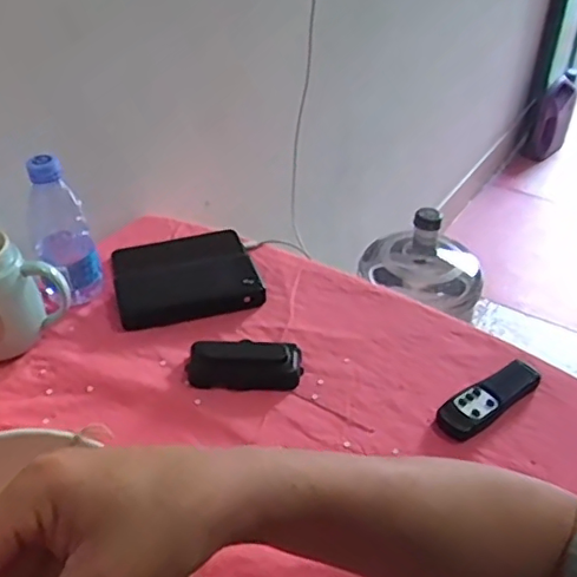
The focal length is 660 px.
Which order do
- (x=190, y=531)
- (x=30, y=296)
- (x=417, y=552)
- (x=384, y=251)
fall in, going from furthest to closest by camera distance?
(x=384, y=251), (x=30, y=296), (x=417, y=552), (x=190, y=531)

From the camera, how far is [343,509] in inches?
13.41

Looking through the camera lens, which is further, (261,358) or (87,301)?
(87,301)

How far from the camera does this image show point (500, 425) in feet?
1.950

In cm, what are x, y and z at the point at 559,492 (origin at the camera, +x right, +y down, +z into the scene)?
(17.6, 13.3, 43.1)

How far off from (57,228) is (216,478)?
46.1cm

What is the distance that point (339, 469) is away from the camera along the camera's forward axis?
34.9 cm

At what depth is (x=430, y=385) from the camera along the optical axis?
64.1cm

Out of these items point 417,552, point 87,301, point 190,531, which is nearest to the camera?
point 190,531

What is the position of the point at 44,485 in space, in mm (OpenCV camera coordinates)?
(-105, 85, 286)

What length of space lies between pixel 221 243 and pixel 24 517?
548 millimetres

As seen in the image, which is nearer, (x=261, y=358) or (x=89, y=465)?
(x=89, y=465)

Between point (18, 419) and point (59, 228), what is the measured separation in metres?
0.207

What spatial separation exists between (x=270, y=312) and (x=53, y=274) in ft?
0.741

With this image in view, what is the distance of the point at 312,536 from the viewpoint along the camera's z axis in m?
0.344

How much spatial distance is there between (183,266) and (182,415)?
0.729 ft

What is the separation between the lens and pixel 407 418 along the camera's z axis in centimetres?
60.2

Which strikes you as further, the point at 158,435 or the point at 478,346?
the point at 478,346

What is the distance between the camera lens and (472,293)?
1492 millimetres

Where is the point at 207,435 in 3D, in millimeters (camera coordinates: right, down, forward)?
(-72, 131, 587)

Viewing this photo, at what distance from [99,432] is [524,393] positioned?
41.0cm

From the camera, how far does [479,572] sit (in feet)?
1.298

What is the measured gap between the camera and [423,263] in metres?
1.480
